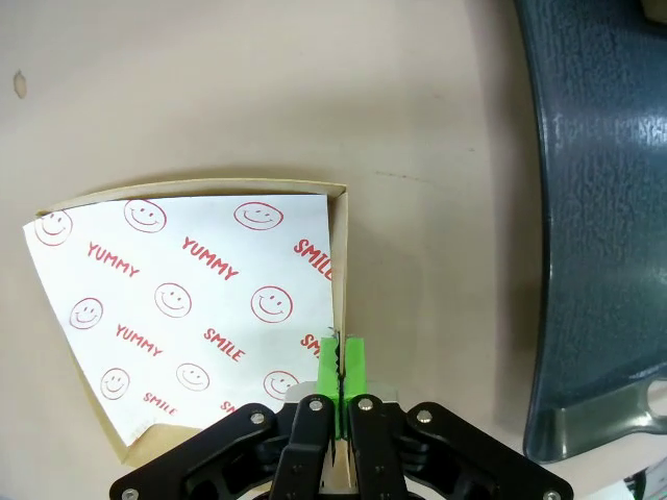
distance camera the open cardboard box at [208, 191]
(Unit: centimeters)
14.4 centimeters
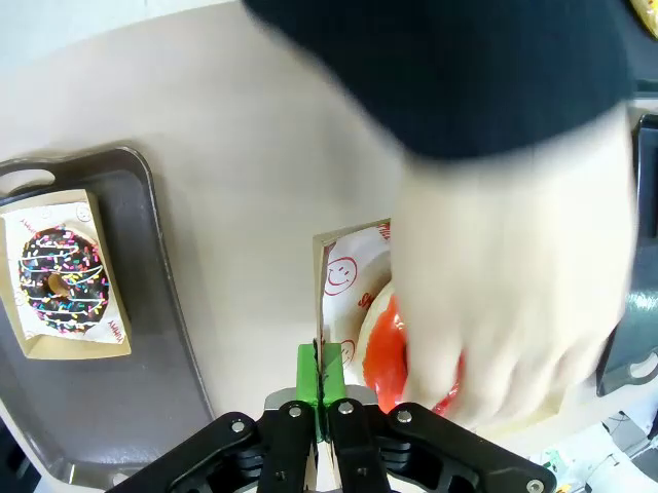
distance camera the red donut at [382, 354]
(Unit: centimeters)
16.4 centimeters
